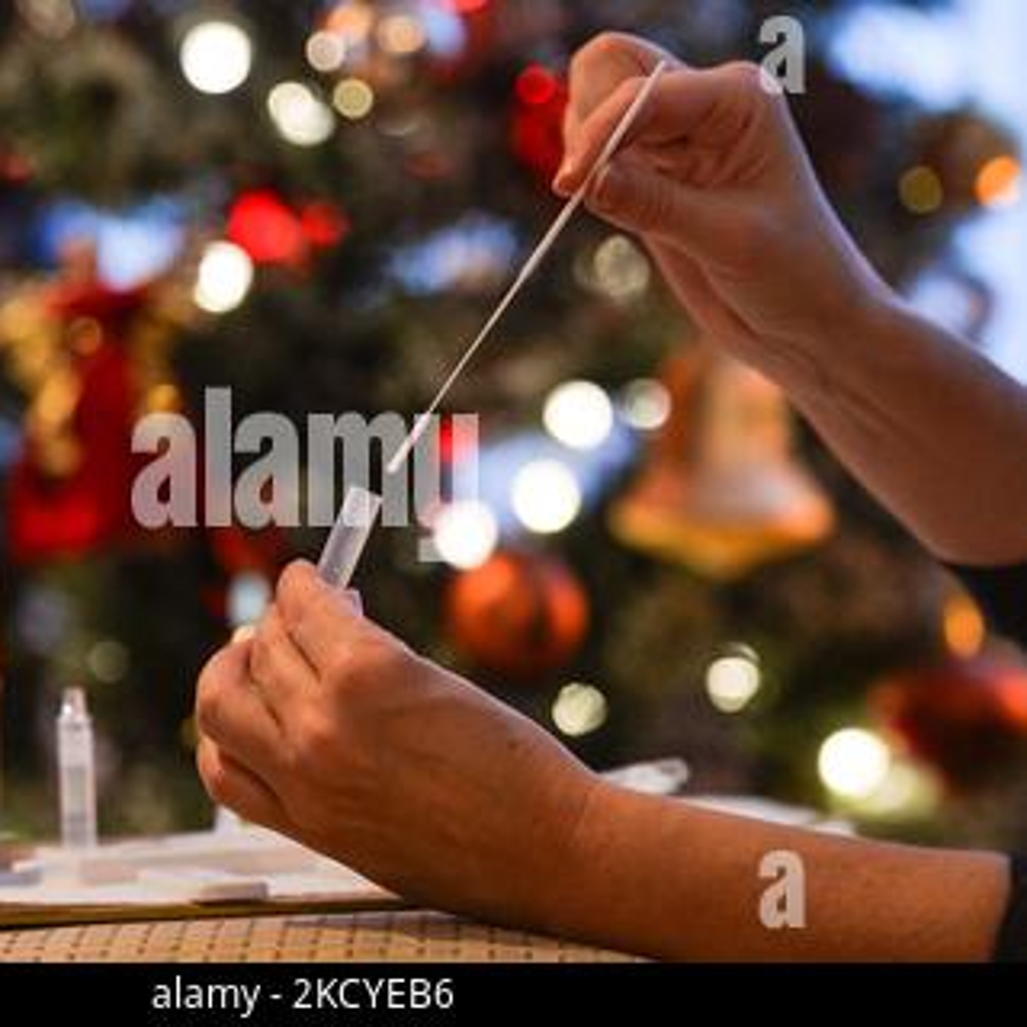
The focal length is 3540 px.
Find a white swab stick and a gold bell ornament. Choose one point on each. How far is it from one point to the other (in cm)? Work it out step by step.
White swab stick: pixel (527, 267), depth ≈ 105.0 cm
Gold bell ornament: pixel (723, 476), depth ≈ 208.5 cm
Offset in the image plane ≈ 18.7 cm
Depth offset = 208.5 - 105.0 = 103.5 cm
Distance = sqrt(offset in the image plane^2 + depth offset^2) = sqrt(18.7^2 + 103.5^2) = 105.2 cm
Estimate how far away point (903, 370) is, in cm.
120.3
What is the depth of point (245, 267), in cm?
206.2
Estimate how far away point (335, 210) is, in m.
2.084
